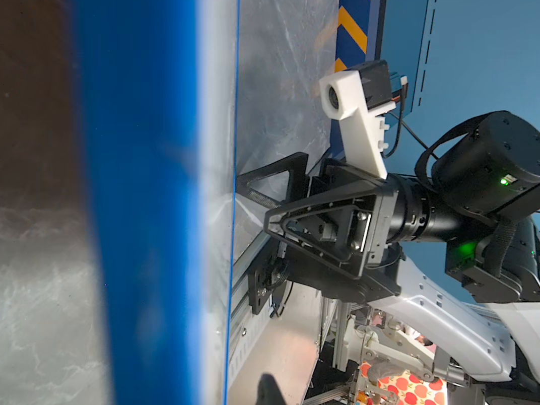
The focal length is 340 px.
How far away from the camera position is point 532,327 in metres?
0.36

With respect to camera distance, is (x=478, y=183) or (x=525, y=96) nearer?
(x=478, y=183)

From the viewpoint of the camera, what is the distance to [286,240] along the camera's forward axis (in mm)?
254

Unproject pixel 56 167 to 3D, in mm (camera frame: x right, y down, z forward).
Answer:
(-102, -16, 151)

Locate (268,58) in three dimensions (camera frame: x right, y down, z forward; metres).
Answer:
(-0.004, -0.140, 0.352)

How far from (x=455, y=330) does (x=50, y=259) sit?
1.415 feet

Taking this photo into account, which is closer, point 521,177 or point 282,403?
point 282,403

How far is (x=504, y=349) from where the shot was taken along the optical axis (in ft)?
1.42

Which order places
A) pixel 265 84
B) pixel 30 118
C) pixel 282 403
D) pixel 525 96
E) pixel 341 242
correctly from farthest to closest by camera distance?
pixel 525 96
pixel 265 84
pixel 341 242
pixel 30 118
pixel 282 403

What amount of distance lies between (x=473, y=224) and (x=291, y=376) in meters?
0.51

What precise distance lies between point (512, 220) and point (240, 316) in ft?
0.89

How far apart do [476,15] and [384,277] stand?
0.43 meters

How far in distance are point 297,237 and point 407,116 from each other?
0.49 metres

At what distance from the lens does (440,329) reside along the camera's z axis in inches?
16.67

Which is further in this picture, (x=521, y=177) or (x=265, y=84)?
(x=265, y=84)

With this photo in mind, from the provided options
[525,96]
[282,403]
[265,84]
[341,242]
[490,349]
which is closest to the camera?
[282,403]

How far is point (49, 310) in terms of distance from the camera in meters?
0.16

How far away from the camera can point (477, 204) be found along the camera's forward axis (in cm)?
29.1

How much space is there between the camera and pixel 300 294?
0.66 m

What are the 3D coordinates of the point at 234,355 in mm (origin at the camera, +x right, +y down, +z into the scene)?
(-44, 167, 392)

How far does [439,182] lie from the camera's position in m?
0.31

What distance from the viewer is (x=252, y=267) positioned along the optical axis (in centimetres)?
40.1

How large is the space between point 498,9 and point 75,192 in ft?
2.13
